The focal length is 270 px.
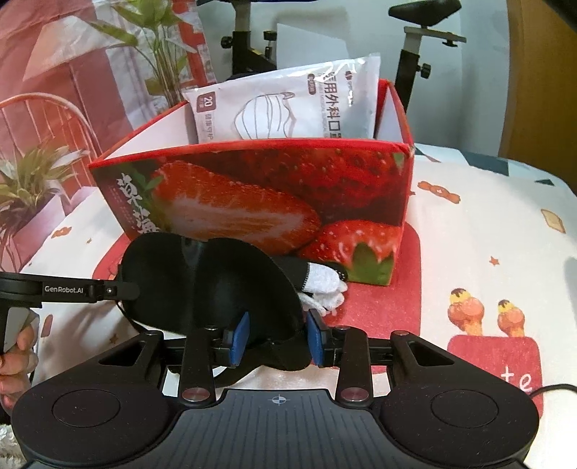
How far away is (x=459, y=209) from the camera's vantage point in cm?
26.1

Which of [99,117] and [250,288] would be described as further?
[99,117]

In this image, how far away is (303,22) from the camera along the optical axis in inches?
31.49

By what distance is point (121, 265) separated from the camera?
0.777 ft

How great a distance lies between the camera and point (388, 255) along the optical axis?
0.188 meters

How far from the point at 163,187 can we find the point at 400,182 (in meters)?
0.182

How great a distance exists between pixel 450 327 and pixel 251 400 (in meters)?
0.184

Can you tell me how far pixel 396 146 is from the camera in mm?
128

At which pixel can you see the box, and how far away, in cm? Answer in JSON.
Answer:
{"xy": [273, 188], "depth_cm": 17.7}

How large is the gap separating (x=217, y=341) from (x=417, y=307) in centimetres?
16.6

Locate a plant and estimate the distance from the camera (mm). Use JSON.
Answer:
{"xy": [155, 47], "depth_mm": 515}

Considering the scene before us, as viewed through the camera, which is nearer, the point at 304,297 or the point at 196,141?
the point at 304,297

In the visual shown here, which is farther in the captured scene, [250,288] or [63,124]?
[63,124]

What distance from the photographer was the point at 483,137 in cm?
58.1

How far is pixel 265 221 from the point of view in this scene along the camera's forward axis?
0.202 m

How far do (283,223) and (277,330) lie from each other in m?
0.081

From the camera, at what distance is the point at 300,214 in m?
0.186

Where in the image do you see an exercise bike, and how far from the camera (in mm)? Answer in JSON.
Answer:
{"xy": [407, 73], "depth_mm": 624}

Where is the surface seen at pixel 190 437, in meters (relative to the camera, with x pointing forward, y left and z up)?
(0.045, 0.019, -0.040)

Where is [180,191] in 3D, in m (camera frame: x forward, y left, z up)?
(0.208, 0.079, 0.049)
